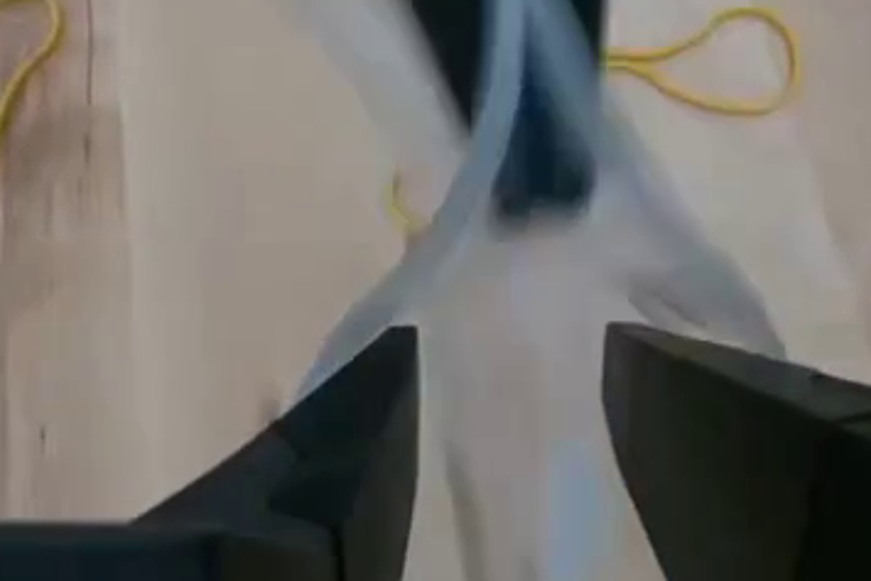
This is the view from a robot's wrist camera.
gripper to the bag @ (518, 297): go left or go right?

right

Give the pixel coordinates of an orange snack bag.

no orange snack bag in view

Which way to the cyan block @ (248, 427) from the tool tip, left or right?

no cyan block in this image

